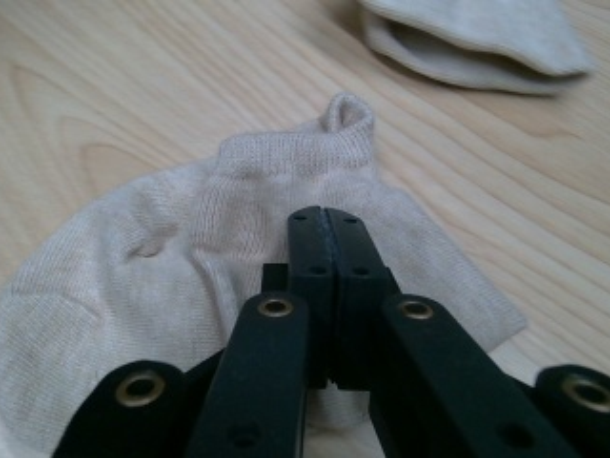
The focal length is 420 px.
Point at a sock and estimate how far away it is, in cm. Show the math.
Pixel: (500, 44)
Edges: (370, 47), (582, 47)
Span in the image = 582 − 370 = 212 px
Physical span ≈ 7.5 cm
Distance = focal length × physical span / span in the image = 420 × 7.5 / 212 = 14.9 cm
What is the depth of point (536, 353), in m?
0.106
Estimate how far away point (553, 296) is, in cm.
11.6
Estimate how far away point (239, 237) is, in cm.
9.7
